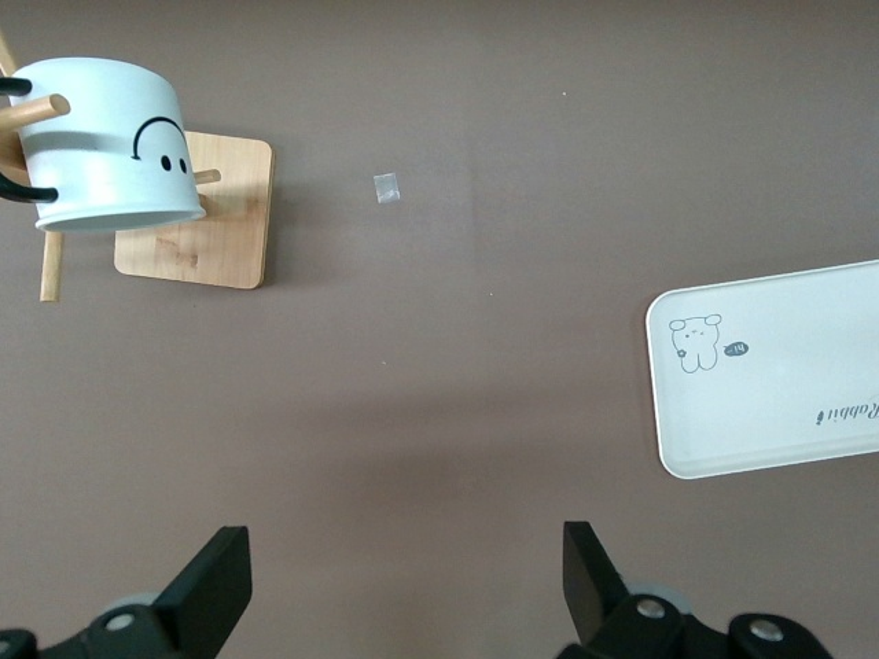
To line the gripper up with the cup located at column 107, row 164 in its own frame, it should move 180 mm left and 147 mm up.
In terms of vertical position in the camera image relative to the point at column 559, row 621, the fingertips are further up.
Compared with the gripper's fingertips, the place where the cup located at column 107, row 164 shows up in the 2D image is higher.
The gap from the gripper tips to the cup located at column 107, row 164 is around 274 mm.
